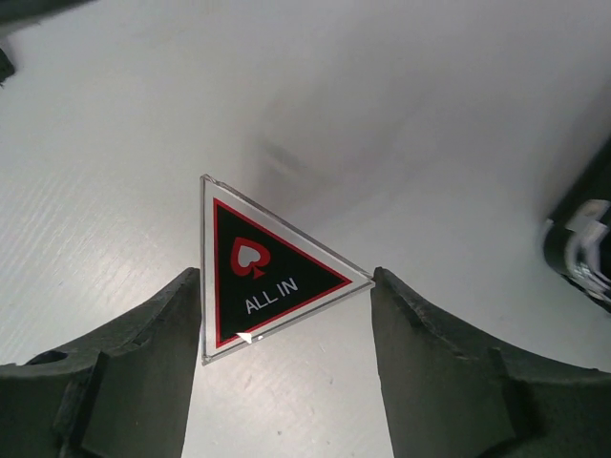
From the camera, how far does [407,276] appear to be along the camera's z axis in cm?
18.3

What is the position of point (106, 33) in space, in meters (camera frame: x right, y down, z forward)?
(-0.078, -0.077, 0.159)

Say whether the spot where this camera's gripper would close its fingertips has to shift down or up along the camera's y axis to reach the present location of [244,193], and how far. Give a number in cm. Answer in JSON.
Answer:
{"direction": "up", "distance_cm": 3.2}

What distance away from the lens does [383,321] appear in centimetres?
12.4

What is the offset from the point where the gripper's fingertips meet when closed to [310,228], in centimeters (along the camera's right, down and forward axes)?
(0.8, -1.7, 2.8)

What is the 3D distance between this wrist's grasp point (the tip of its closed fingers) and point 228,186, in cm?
4.6

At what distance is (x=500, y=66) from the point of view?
0.555ft

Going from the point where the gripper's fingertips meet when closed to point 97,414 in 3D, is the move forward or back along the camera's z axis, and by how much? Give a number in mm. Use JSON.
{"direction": "back", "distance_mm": 89}

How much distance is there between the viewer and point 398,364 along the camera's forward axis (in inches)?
4.18

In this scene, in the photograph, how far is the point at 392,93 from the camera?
6.65 inches

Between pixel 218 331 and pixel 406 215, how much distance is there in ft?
0.30

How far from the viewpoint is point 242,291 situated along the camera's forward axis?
0.14 metres

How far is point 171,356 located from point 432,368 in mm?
59

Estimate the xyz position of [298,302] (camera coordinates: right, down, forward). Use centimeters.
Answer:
(-0.3, 2.6, 14.4)

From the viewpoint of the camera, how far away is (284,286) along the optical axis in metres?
0.14

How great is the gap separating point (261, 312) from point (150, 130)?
0.287 feet

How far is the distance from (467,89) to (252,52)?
0.09 metres

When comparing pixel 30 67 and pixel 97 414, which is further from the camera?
pixel 30 67

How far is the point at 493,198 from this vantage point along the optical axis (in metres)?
0.18

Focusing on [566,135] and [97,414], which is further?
[566,135]

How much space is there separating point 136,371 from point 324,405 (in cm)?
13.6

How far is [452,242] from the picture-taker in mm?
182

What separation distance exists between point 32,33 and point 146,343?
0.15 m

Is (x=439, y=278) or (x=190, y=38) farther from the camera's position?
(x=439, y=278)

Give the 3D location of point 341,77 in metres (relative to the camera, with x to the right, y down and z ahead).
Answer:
(0.014, -0.061, 0.167)
